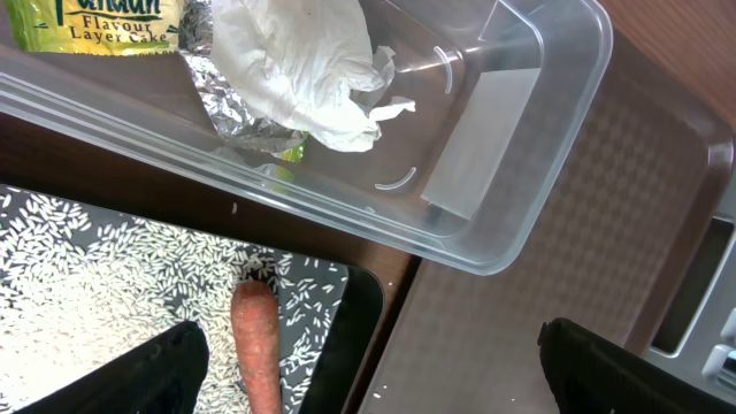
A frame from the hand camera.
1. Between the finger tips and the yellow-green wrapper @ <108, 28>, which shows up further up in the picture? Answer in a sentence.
The yellow-green wrapper @ <108, 28> is further up in the picture.
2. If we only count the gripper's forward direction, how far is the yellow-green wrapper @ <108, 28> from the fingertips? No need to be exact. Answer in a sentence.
Along the tool axis, the yellow-green wrapper @ <108, 28> sits beyond the tool tip by 0.12 metres.
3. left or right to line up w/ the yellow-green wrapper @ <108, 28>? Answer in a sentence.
To line up with the yellow-green wrapper @ <108, 28>, the gripper must shift left.
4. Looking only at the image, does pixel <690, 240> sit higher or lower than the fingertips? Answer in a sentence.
In the image, pixel <690, 240> appears higher than the fingertips.
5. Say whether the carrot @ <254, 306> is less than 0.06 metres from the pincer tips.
Nope
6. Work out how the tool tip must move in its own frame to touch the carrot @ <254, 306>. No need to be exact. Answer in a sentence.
You'd move 0.06 metres to the left, 0.07 metres down and 0.09 metres forward.
